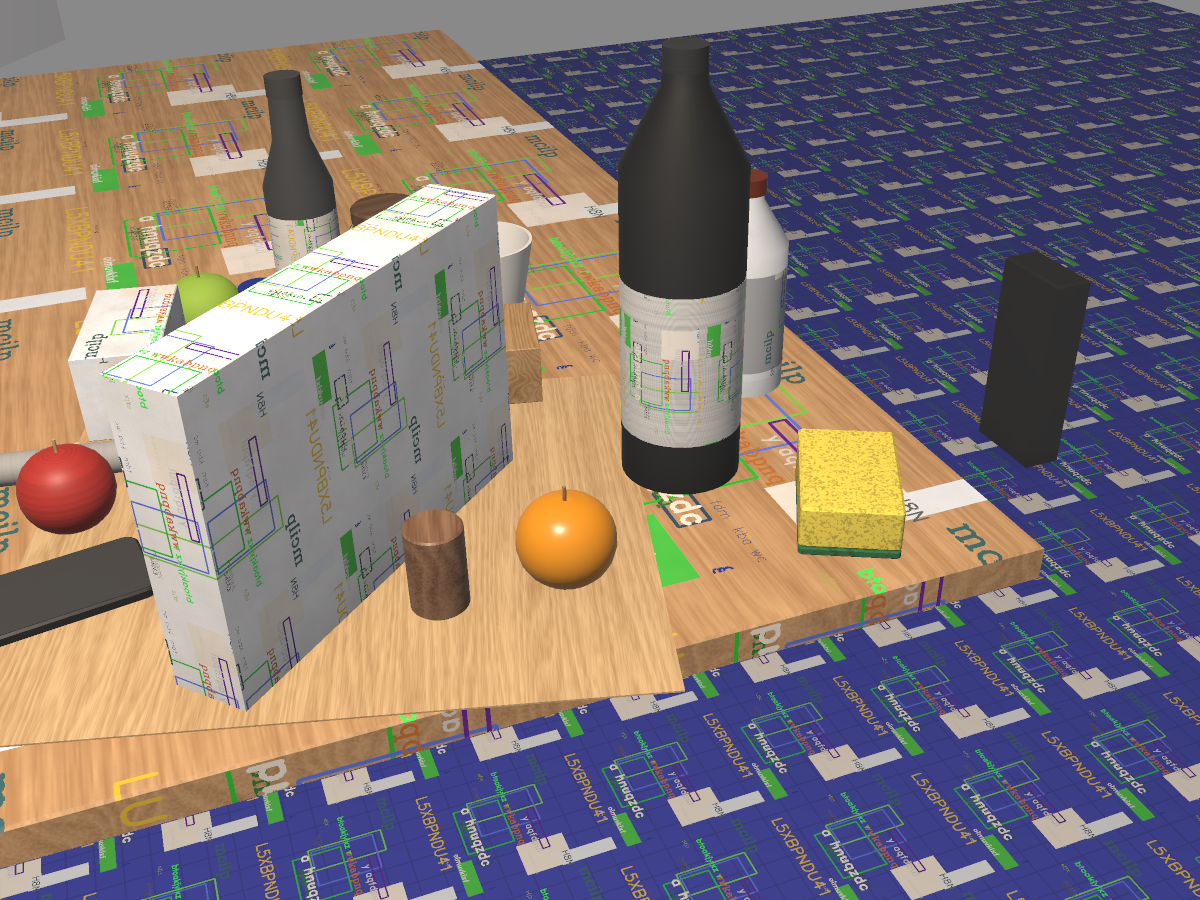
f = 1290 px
**Question:** Find the real distance, not the image one, between the surface at (334, 391) and the box @ (313, 435). Use centimetres. Format: JSON
**Answer:** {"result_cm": 2.9}

**Question:** Please tell me the depth of the bottle @ (682, 282) as seen from the camera. Use centimetres. Format: JSON
**Answer:** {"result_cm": 85.1}

**Question:** I'd like to know which is nearer the camera: the surface at (710, 410) or the box @ (313, 435). Format: JSON
**Answer:** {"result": "box @ (313, 435)"}

**Question:** The surface at (71, 315) vs the sponge @ (849, 494): is the first one nearer the camera? Format: JSON
**Answer:** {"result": false}

**Question:** Need depth of the cylinder @ (436, 564) from the camera. Use centimetres. Format: JSON
**Answer:** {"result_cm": 79.8}

